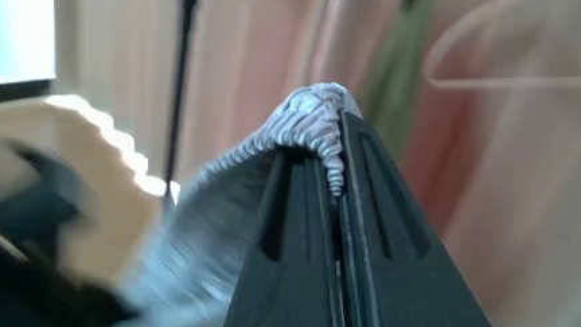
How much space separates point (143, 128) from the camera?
1308mm

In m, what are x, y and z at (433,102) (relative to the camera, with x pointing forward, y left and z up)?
(0.759, -0.252, 0.105)

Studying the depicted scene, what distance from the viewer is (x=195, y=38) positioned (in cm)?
102.9

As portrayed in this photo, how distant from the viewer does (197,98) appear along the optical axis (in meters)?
1.10

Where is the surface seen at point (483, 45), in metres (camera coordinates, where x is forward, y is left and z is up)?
(0.671, -0.302, 0.184)

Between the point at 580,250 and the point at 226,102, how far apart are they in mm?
755

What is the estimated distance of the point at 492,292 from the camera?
812mm

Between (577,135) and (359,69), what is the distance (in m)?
0.36

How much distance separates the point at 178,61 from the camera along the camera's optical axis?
1.08 metres

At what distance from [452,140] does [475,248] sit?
20.7 cm

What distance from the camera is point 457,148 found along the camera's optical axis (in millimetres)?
762

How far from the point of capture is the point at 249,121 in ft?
3.37

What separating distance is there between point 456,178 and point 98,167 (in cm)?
118.7

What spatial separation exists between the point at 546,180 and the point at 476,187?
0.11m

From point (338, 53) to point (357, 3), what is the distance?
0.10m

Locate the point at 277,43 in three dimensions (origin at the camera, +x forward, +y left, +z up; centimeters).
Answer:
(88.1, 2.4, 24.2)

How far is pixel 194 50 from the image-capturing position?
1048mm

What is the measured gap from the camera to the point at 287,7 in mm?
837
